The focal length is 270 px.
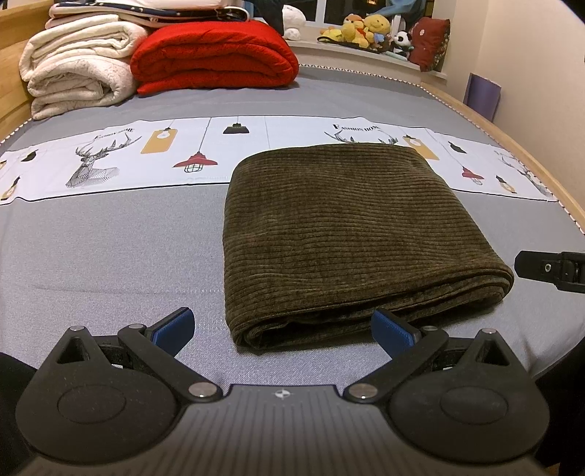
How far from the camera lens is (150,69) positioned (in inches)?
28.68

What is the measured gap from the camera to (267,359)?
230 mm

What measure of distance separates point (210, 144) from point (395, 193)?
377 millimetres

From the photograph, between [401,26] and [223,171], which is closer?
[223,171]

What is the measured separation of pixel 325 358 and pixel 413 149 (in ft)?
1.16

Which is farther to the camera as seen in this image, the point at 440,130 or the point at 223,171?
the point at 440,130

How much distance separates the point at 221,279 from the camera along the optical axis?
0.29m

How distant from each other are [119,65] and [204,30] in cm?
33.5

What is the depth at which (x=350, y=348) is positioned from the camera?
0.24 m

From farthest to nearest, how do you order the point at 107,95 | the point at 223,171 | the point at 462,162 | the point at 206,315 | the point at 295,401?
the point at 107,95, the point at 462,162, the point at 223,171, the point at 206,315, the point at 295,401

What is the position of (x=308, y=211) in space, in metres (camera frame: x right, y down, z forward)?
(0.025, -0.034, 0.280)

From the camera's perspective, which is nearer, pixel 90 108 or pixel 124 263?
pixel 124 263

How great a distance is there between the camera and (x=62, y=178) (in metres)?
0.42

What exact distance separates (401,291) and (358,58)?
1.52 meters

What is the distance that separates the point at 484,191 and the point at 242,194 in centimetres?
54.3

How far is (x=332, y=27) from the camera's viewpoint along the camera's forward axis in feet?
4.54

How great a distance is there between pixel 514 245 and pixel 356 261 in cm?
38.0

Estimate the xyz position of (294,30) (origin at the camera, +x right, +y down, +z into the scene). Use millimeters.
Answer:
(56, -1167, 1142)

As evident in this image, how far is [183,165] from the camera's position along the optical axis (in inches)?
17.91

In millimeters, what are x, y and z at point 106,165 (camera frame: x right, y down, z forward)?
(-361, -162, 452)

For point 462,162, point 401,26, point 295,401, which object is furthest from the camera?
point 401,26

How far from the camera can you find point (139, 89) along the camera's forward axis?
2.538 feet

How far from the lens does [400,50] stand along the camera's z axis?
1.29 m
